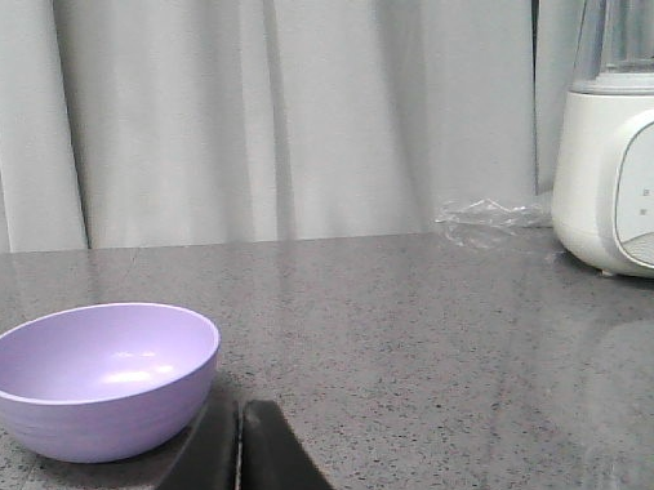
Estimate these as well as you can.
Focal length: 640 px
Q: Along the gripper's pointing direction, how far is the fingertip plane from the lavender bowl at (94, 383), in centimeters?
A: 25.7 centimeters
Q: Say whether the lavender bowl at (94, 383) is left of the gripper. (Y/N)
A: Y
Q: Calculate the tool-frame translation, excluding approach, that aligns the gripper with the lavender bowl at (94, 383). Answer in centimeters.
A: 9.1 centimeters left, then 13.1 centimeters down
